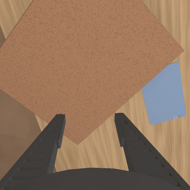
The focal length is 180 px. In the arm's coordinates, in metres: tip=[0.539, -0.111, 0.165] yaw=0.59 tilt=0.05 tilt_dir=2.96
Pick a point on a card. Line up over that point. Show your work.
Card: at (165, 95)
Going straight down, the gripper lands at: (91, 81)
Error right in the picture ≈ 0.103 m
Error up in the picture ≈ -0.039 m
Picture right, in the arm's axes = (cos(yaw), sin(yaw)) = (cos(0.59), sin(0.59)) = (0.831, 0.556)
Picture up, in the arm's axes = (-sin(yaw), cos(yaw)) = (-0.556, 0.831)
Move = error right × picture right + error up × picture up = 0.103 × (0.831, 0.556) + (-0.039) × (-0.556, 0.831) = (0.107, 0.025) m
New position = tip + move = (0.539, -0.111) + (0.107, 0.025) = (0.646, -0.086) m
Distance to move = √(0.107² + 0.025²) = 0.110 m
Lined up already (within 0.02 m)? 0.110 ≥ 0.02, so no
